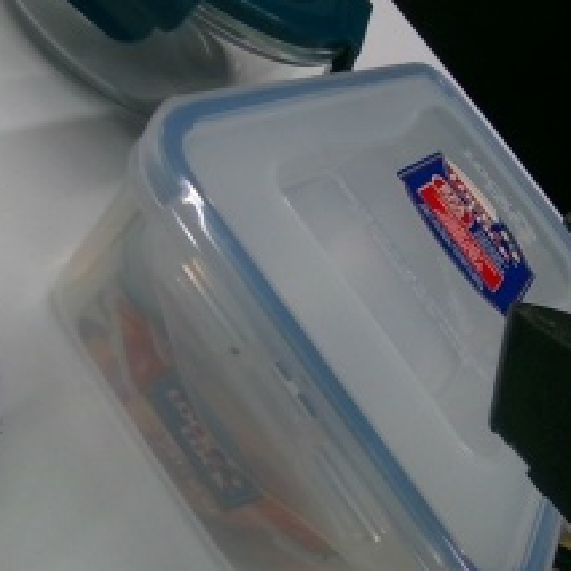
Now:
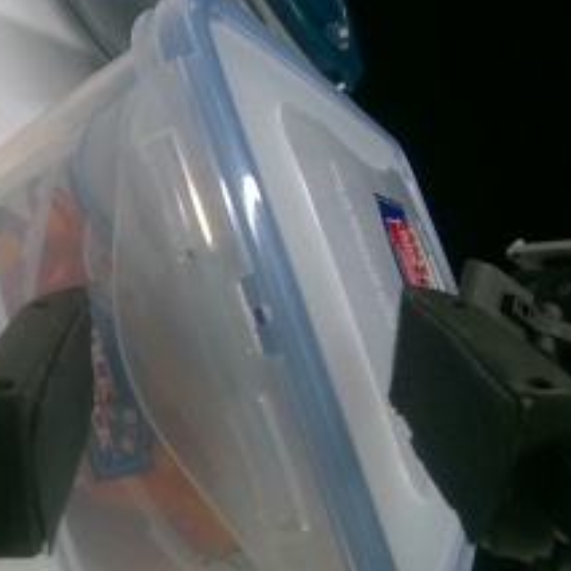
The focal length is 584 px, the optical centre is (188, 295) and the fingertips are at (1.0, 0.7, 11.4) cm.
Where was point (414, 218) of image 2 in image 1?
[460, 150]
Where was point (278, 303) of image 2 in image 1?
[307, 374]
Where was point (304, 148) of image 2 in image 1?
[307, 193]
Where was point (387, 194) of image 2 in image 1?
[415, 157]
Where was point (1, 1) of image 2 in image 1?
[15, 114]
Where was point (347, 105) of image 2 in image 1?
[351, 84]
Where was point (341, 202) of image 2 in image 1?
[359, 217]
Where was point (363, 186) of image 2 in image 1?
[383, 174]
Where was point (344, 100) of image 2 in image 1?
[346, 81]
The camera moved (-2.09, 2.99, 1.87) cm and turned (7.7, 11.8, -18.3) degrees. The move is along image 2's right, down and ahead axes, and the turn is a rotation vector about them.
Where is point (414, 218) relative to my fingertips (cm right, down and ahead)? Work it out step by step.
Match in image 1: (460, 150)
Lens distortion: small
Corrected for the turn = (460, 150) rotated by (-7.7, -11.8, 18.3) degrees = (340, 303)
Shift in y = 303 - 218 = 85 px
Pixels from centre = 303 - 295 = 8 px
Depth = (focal length * move down - pixels from centre * move ahead) / shift = (584 * 2.99 - 8 * 1.87) / 85 = (1746.16 - 14.96) / 85 = 1731.2 / 85 = 20.4 cm
Right of the camera = (x - centre x) * depth / focal length = (414 - 188) * 20.4 / 584 = 7.9 cm
Down from the camera = (y - centre y) * depth / focal length = (218 - 295) * 20.4 / 584 = -2.7 cm
Offset = (right, down, depth) - fingertips = (7.9, -2.7, 20.4) - (1.0, 0.7, 11.4) = (6.9, -3.4, 9.0) cm
Between the fingers? no
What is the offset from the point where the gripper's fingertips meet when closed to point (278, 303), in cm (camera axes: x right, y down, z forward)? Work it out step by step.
Match in image 1: (307, 374)
Lens distortion: small
Corrected for the turn = (307, 374) rotated by (-7.7, -11.8, 18.3) degrees = (145, 468)
Shift in y = 468 - 303 = 165 px
Pixels from centre = 468 - 295 = 173 px
Depth = (focal length * move down - pixels from centre * move ahead) / shift = (584 * 2.99 - 173 * 1.87) / 165 = (1746.16 - 323.51) / 165 = 1422.65 / 165 = 8.6 cm
Right of the camera = (x - centre x) * depth / focal length = (278 - 188) * 8.6 / 584 = 1.3 cm
Down from the camera = (y - centre y) * depth / focal length = (303 - 295) * 8.6 / 584 = 0.1 cm
Offset = (right, down, depth) - fingertips = (1.3, 0.1, 8.6) - (1.0, 0.7, 11.4) = (0.3, -0.6, -2.8) cm
Between the fingers? maybe
